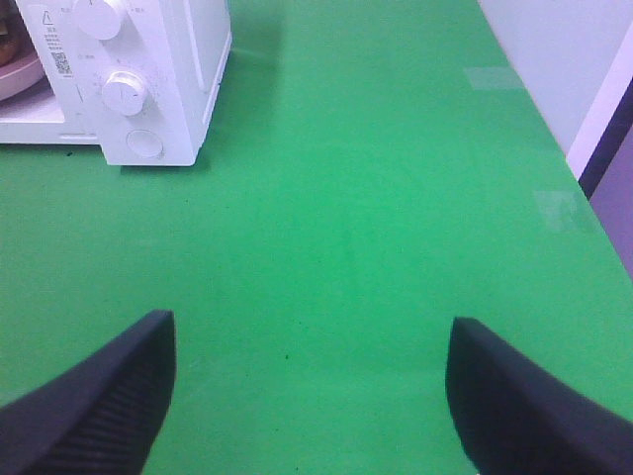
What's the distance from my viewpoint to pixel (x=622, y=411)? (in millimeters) 357 mm
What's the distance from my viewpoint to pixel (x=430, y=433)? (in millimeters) 346 mm
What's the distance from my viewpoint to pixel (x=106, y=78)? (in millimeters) 446 mm
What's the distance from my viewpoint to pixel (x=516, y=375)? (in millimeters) 92 mm
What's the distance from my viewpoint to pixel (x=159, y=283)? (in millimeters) 436 mm
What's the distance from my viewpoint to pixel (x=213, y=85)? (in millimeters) 590 mm
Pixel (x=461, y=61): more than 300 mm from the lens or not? yes
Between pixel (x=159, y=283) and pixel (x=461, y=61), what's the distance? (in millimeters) 510 mm
